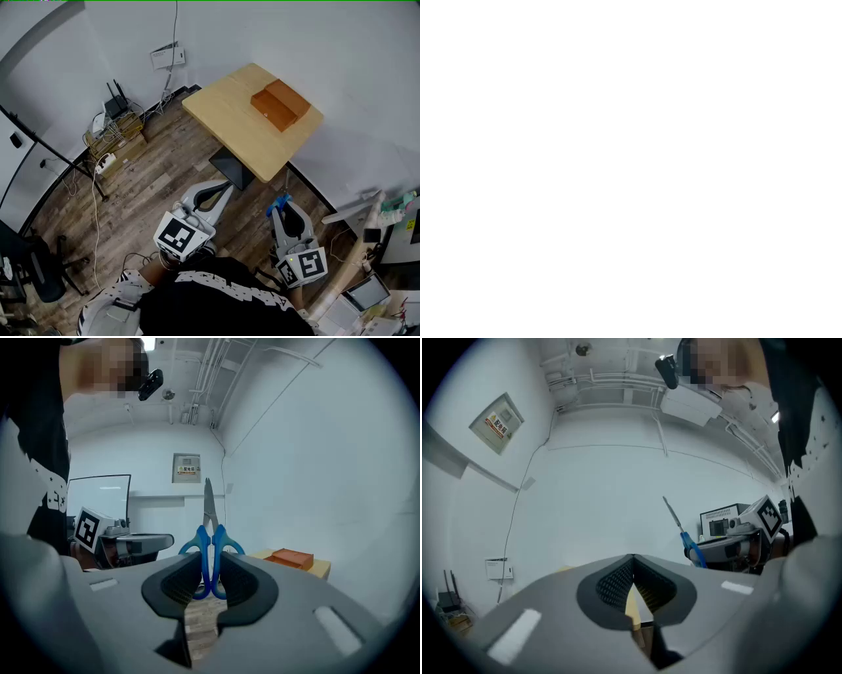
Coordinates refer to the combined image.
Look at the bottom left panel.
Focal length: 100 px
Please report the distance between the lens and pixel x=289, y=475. around 2.2 feet
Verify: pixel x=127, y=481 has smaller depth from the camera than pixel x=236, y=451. yep
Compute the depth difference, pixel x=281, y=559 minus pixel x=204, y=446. around -4.0 feet
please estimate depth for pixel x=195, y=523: around 5.0 feet
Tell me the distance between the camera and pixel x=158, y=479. around 4.8 feet
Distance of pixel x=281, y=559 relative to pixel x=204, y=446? around 6.6 feet
